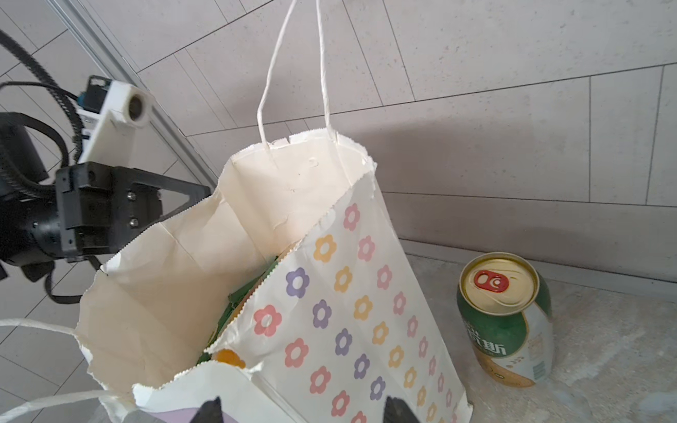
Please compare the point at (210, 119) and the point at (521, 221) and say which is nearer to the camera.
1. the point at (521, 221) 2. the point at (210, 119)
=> 1
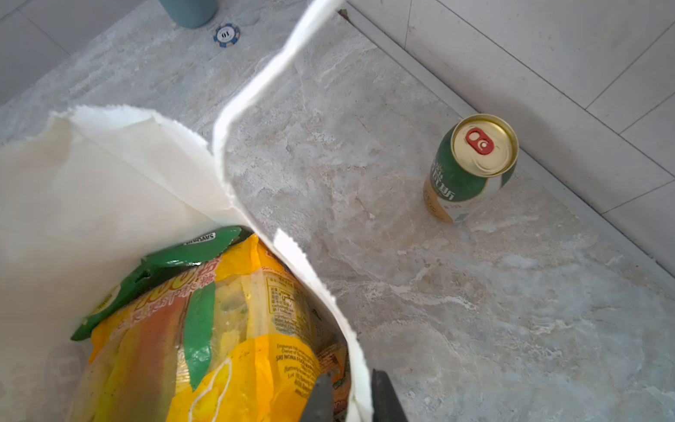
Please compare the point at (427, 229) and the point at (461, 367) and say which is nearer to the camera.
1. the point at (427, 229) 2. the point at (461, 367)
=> 2
